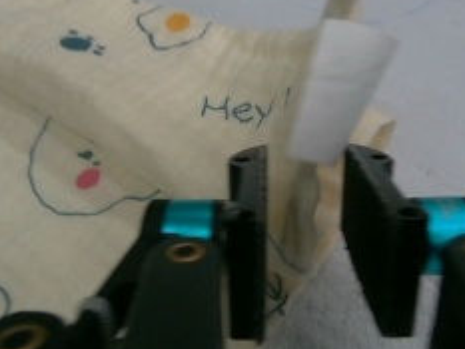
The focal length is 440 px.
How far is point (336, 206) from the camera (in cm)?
11.4
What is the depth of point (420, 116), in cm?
15.2
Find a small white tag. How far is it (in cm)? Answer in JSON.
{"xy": [354, 50], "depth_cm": 10.4}
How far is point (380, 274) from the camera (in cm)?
7.9
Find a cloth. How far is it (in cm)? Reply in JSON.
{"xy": [50, 102], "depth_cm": 15.4}
